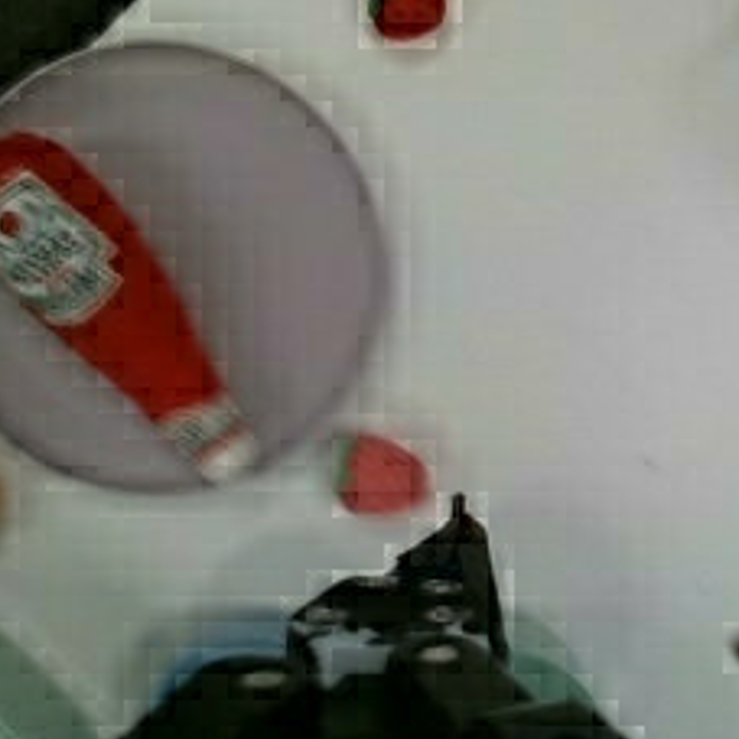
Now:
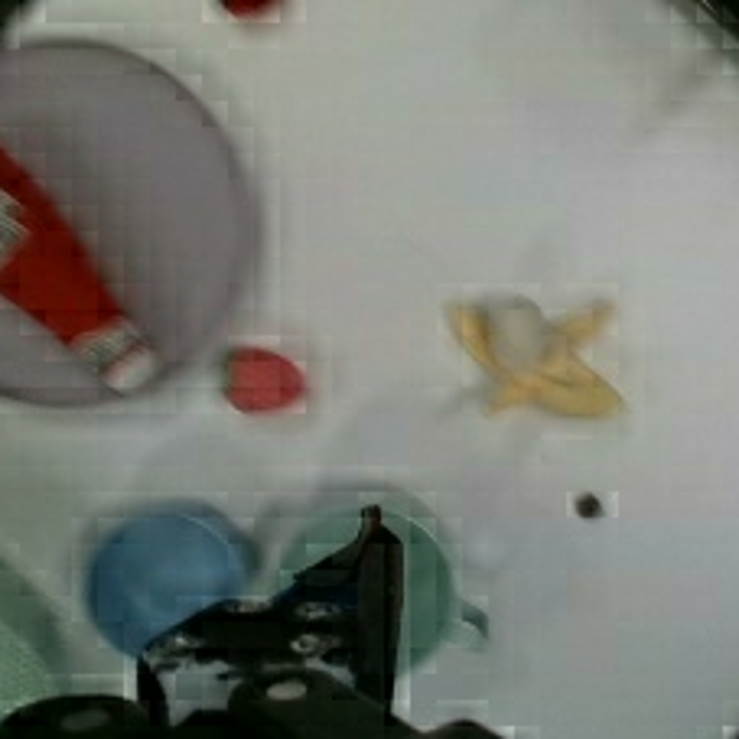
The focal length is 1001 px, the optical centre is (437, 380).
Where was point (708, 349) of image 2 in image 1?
[530, 174]
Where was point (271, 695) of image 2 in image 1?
on the gripper
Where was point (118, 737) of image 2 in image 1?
on the gripper
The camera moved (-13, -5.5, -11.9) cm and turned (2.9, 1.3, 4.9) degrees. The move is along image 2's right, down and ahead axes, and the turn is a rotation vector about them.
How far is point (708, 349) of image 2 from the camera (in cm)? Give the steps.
Match in image 1: (530, 174)
Lens distortion: small
Corrected for the turn = (530, 174) rotated by (-2.9, -1.3, -4.9) degrees = (491, 220)
Disparity in x = 491 − 708 = -217 px
Pixels from centre = 491 − 437 = 54 px
Depth = (focal length × move right − pixels from centre × move ahead) ÷ disparity = (1001 × (-13) − 54 × (-11.9)) ÷ (-217) = (-13013 − (-642.6)) ÷ (-217) = -12370.4 ÷ (-217) = 57.0 cm
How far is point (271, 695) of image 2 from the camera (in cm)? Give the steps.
Match in image 1: it moves with the camera, so can't triangulate
Depth by eye ≈ 10.1 cm
